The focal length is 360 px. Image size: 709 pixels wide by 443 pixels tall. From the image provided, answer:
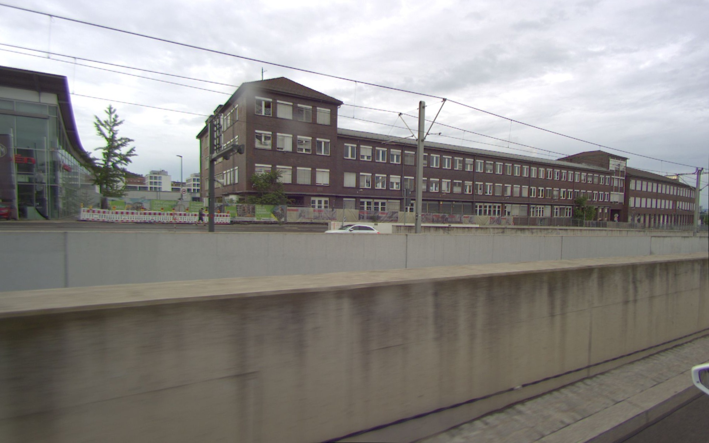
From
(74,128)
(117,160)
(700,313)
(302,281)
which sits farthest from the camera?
(117,160)

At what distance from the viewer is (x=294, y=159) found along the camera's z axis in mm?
45948

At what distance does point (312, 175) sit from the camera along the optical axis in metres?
47.3

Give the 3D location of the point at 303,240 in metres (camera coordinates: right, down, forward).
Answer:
(-1.75, 0.50, 11.88)

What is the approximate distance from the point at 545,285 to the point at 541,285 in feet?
0.15

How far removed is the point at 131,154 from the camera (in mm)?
42515

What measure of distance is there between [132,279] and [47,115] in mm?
34045

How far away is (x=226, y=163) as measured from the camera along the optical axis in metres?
50.6

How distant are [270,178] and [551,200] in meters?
61.9

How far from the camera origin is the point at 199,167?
73985 mm

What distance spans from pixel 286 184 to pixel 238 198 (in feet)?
25.7

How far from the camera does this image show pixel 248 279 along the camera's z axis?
11017 millimetres

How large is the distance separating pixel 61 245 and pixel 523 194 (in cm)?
7563

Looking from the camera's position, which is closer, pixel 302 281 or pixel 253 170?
pixel 302 281

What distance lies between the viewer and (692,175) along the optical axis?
39.7 m

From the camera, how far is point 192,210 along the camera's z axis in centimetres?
3576

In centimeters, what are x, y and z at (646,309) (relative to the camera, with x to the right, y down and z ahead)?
(309, 87, 389)

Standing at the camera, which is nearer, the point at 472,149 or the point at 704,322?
the point at 704,322

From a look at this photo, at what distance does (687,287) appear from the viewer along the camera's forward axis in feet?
14.4

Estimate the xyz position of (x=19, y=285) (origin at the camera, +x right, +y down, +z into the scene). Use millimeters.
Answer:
(-7767, 1347, 8360)

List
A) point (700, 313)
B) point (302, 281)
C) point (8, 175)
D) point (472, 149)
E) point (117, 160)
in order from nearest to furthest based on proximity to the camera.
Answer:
point (700, 313), point (302, 281), point (8, 175), point (117, 160), point (472, 149)

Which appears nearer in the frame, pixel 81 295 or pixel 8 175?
pixel 81 295

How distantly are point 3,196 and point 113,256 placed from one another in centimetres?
2922
